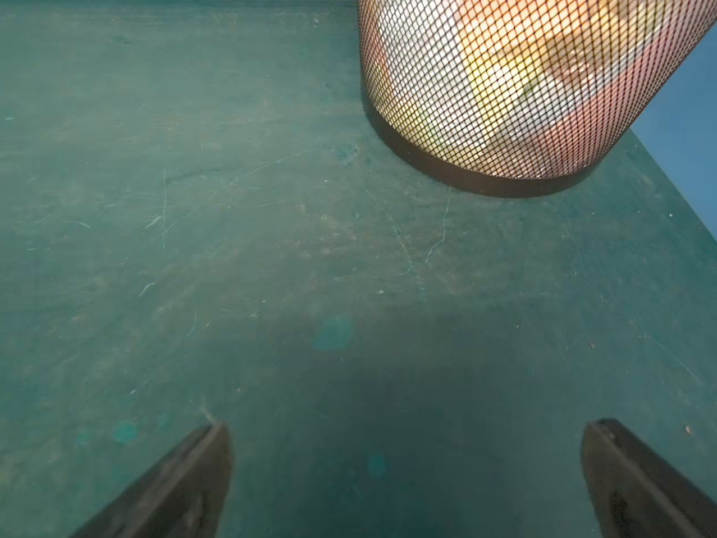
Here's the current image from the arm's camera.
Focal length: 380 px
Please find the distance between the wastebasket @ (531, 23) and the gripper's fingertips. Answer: 16.1 centimeters.
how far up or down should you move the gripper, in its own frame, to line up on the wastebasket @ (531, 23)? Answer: Up by 9.3 centimeters.
